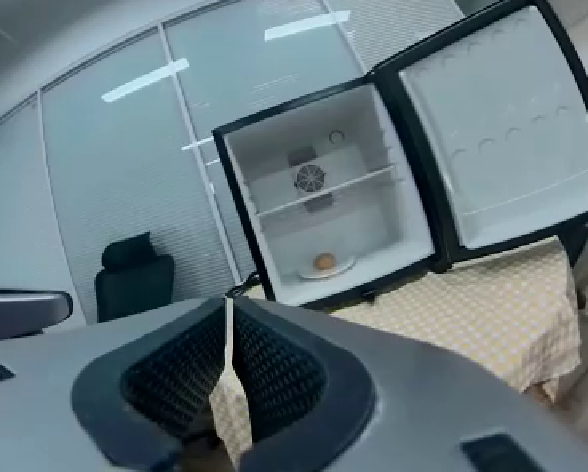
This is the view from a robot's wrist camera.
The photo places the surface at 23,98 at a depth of 35.7 inches.
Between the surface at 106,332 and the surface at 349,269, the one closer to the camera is the surface at 106,332.
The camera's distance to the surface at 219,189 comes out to 49.1 inches.
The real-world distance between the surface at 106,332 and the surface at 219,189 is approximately 49.9 inches.
